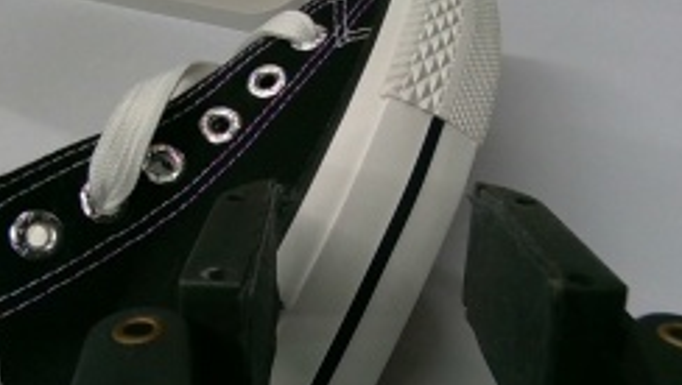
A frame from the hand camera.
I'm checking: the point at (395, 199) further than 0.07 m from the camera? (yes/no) Yes.
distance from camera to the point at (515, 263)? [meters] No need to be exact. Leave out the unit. 0.08
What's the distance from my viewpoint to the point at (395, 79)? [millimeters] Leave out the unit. 119
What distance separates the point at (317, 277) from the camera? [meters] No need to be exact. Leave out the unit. 0.10
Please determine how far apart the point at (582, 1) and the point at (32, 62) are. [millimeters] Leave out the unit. 284
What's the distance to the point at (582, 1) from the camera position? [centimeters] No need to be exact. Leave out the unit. 25
